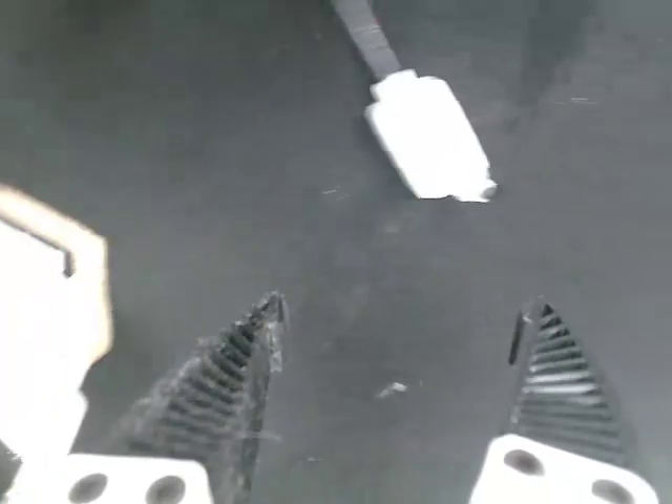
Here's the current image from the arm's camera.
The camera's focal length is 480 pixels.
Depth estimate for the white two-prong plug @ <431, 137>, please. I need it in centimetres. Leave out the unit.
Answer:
21.9
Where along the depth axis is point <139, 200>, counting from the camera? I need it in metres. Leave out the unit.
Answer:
0.221
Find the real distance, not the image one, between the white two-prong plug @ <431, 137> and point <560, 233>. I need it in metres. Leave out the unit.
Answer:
0.114
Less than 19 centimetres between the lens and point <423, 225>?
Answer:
No.
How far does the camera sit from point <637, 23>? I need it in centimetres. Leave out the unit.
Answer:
24.0
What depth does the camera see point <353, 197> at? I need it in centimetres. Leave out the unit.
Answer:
24.2
